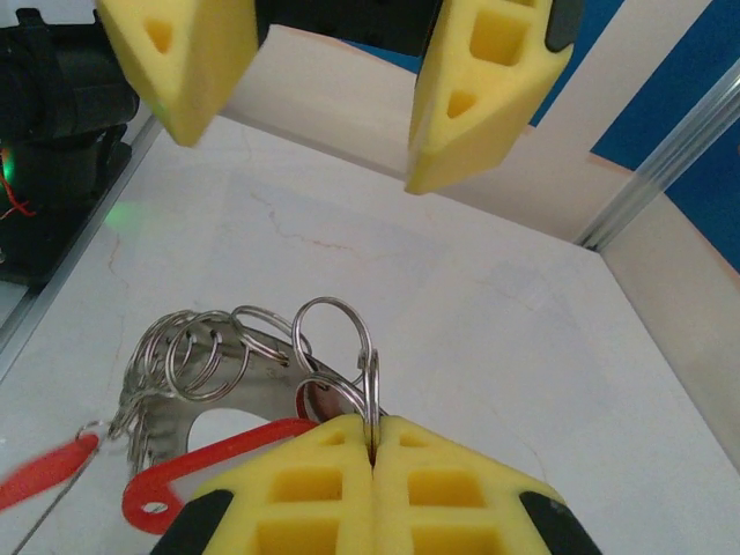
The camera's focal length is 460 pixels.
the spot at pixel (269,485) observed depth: 2.6 inches
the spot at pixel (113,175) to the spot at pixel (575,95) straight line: 24.4 inches
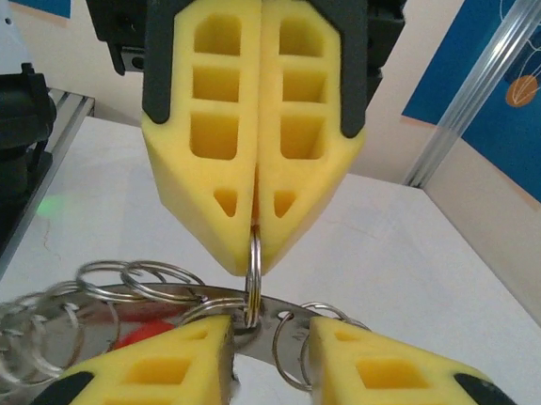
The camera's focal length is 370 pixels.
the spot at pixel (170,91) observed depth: 3.1 inches
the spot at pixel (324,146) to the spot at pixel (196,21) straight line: 1.6 inches
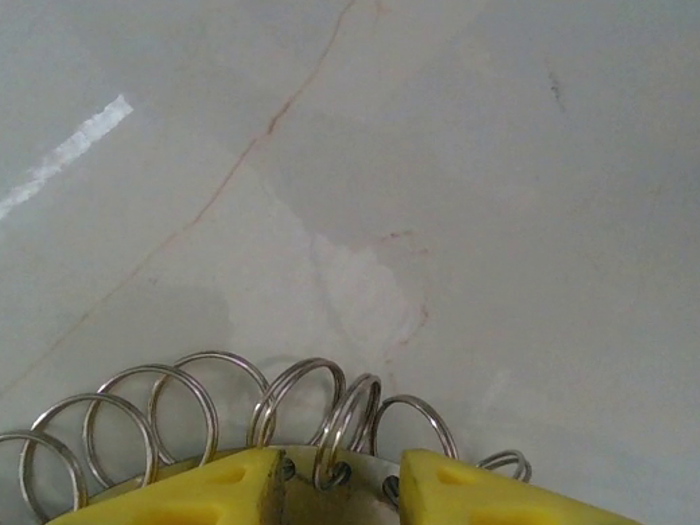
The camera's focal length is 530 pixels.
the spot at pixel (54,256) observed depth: 3.6 inches
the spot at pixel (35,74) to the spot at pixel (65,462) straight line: 2.7 inches
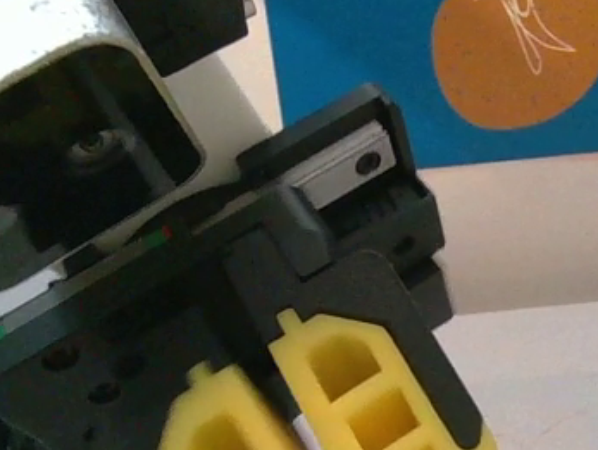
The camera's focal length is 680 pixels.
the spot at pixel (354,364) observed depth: 4.8 inches
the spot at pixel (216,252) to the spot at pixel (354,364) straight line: 1.3 inches
